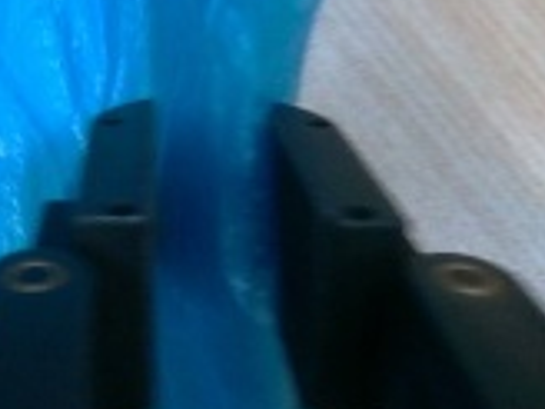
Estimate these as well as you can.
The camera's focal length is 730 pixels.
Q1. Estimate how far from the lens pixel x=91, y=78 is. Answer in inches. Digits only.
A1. 3.8

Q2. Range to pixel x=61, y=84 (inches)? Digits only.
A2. 3.7

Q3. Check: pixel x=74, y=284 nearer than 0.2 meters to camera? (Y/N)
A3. Y

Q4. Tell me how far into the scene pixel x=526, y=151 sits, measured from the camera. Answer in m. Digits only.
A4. 0.124

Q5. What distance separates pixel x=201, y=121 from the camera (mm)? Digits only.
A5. 95

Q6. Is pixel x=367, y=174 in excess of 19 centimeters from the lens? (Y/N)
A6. N

